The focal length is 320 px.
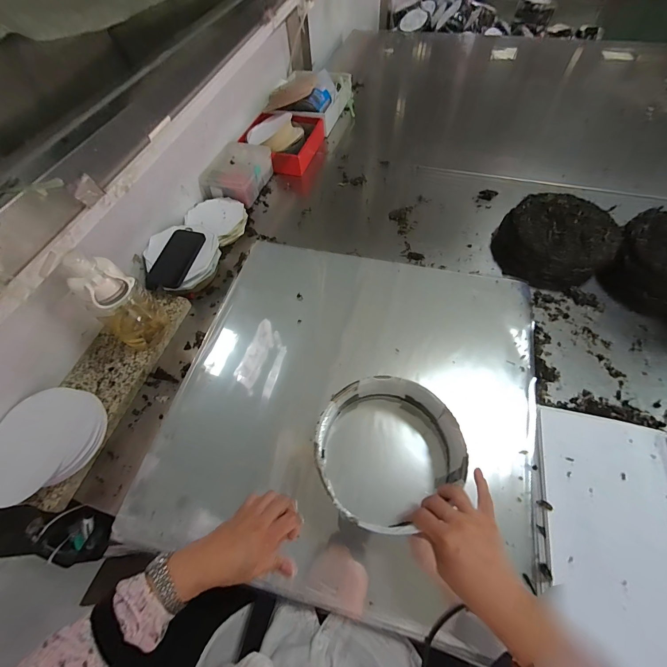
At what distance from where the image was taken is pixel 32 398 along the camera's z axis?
50.8 cm

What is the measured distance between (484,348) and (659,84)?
4.613 ft

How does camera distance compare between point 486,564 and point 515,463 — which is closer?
point 486,564

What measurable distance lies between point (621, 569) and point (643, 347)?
1.309 feet

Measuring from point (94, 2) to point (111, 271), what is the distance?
0.574 metres

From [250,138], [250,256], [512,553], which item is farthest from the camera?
[250,138]

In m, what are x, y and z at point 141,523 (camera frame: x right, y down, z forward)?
(-0.306, 0.303, 0.504)

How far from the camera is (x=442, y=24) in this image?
1.987 metres

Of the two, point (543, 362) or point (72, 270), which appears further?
point (543, 362)

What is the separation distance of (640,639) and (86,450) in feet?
2.600

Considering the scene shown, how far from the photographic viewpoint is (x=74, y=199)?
47.6 centimetres

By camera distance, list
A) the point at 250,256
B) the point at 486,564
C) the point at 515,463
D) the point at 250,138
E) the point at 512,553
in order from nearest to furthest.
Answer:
1. the point at 486,564
2. the point at 512,553
3. the point at 515,463
4. the point at 250,256
5. the point at 250,138

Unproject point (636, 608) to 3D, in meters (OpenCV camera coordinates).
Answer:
(0.387, 0.351, 0.403)

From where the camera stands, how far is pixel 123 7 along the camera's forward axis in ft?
2.048

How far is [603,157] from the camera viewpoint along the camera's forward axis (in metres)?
0.952

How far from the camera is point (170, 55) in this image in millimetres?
684

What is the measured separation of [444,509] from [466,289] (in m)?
0.436

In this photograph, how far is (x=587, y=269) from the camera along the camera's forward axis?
0.619 meters

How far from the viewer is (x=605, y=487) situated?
463 millimetres

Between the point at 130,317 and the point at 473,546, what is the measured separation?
0.631 meters

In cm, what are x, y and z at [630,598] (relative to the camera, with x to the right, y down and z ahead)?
(38.4, 34.2, 40.8)

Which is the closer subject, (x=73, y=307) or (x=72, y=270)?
(x=72, y=270)

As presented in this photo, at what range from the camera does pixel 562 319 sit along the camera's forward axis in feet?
2.091
